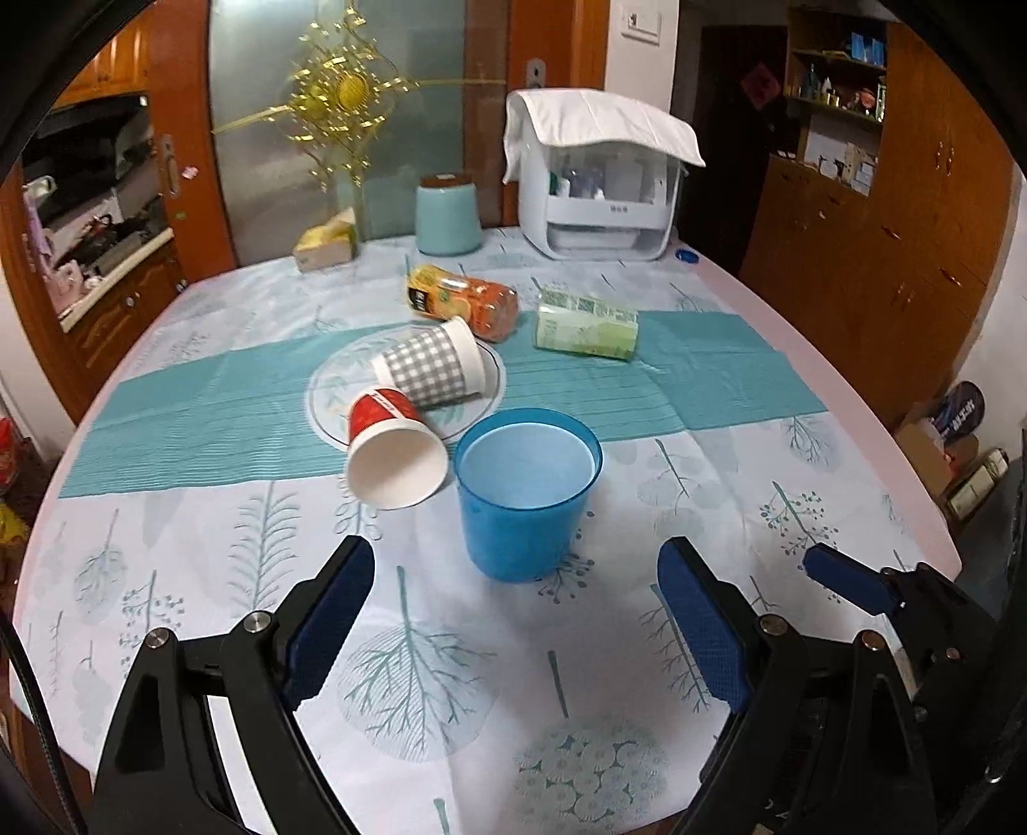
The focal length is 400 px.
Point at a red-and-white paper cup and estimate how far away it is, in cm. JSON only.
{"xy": [397, 462], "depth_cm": 26.5}
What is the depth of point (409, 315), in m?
0.473
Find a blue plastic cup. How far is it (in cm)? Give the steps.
Location: (526, 467)
Endpoints: (454, 466), (579, 516)
Size in pixels = sqrt((579 - 454)^2 + (516 - 466)^2) = 135 px
Actual size: about 6.5 cm
Depth = focal length * actual size / size in pixels = 400 * 6.5 / 135 = 19.3 cm
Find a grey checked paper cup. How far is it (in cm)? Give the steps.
Location: (436, 367)
Endpoints: (416, 335), (443, 402)
Size in pixels = sqrt((443 - 416)^2 + (402 - 335)^2) = 72 px
Actual size: about 6.2 cm
Depth = focal length * actual size / size in pixels = 400 * 6.2 / 72 = 34.4 cm
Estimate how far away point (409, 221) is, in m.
0.726
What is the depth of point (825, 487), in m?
0.300
